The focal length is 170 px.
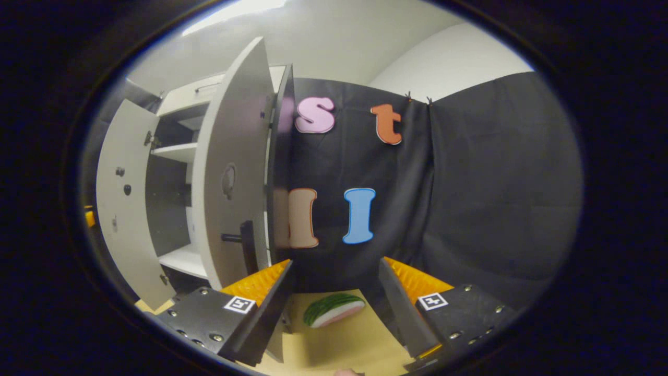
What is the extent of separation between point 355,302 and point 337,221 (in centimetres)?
43.5

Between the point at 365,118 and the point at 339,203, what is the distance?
50.9 centimetres

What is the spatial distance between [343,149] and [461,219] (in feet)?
2.292

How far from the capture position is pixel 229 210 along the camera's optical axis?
0.572 ft

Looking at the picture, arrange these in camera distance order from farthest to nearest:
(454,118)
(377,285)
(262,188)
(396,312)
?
(377,285)
(454,118)
(262,188)
(396,312)

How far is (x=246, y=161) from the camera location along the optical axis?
0.763 ft

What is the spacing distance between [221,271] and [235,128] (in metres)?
0.195

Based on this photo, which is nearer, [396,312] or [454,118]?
[396,312]

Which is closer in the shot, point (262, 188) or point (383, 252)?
point (262, 188)

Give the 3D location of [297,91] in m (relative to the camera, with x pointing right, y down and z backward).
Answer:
(-0.194, -0.585, -0.703)

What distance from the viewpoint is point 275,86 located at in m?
0.365

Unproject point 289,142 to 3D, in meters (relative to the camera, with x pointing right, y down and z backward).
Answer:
(-0.177, -0.217, -0.609)

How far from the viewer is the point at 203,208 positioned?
11.8 cm

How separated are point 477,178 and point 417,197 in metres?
0.356

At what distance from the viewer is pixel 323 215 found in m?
0.750

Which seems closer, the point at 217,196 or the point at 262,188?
the point at 217,196

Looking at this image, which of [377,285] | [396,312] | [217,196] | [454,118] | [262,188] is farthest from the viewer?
[377,285]

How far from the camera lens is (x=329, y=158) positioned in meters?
0.743

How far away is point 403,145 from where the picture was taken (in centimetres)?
82.5

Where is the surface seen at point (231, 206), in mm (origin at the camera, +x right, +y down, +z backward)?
(-130, 20, -183)

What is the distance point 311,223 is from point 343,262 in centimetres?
29.0

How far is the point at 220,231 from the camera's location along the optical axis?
0.146 metres

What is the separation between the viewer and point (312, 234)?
743 millimetres
